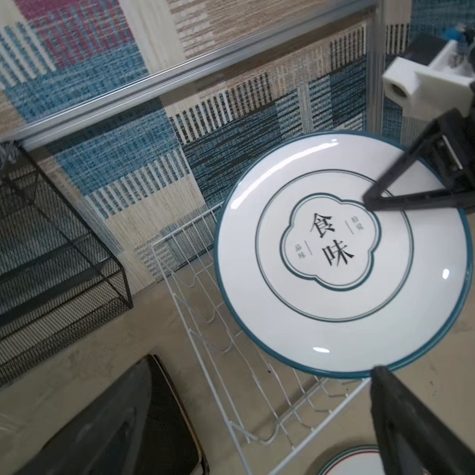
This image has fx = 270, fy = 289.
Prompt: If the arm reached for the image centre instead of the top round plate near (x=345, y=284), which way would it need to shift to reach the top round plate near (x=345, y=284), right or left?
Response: Right

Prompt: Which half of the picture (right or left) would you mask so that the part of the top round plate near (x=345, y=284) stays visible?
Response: Left

